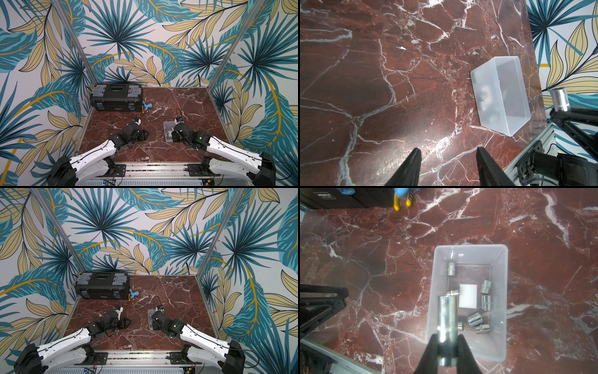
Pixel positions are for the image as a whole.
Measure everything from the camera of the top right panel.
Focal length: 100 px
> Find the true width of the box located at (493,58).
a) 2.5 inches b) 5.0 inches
b
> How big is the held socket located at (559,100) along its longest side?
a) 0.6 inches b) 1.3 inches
b
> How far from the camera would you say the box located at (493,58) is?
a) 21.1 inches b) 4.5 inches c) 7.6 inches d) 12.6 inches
c
